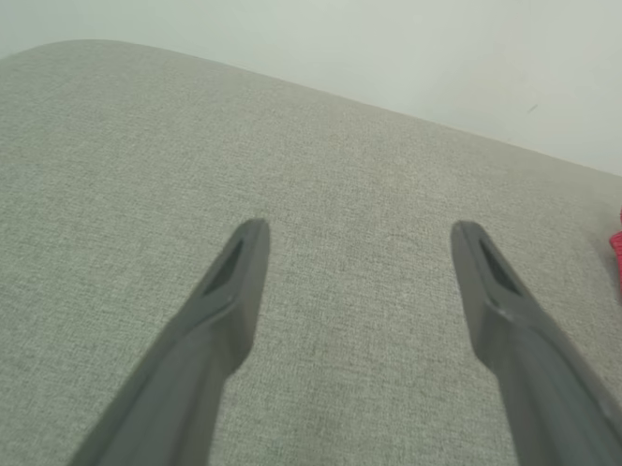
Q1. How far does the camera sit from the spot at pixel column 67, row 259? Measure in inches.
A1. approximately 8.9 in

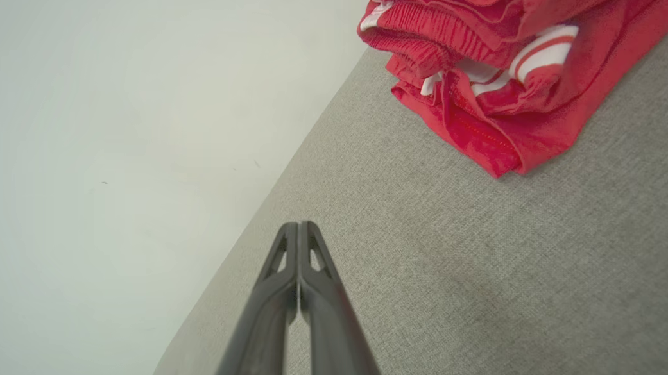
Q2. How far does the camera sit from the spot at pixel column 366, row 136? Measure in inches.
A2. approximately 12.5 in

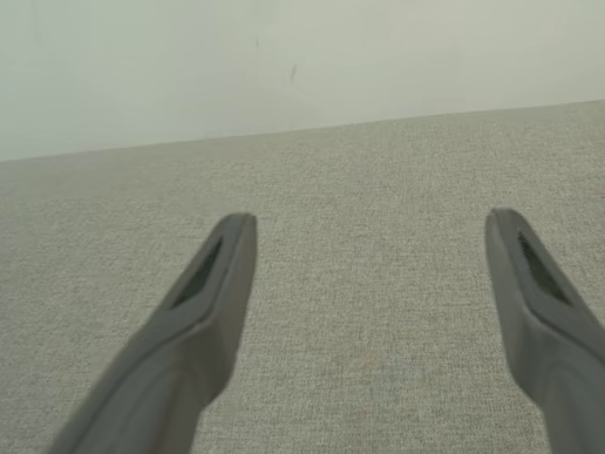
Q3. How far does the camera sit from the spot at pixel column 422, row 20? Measure in inches.
A3. approximately 22.6 in

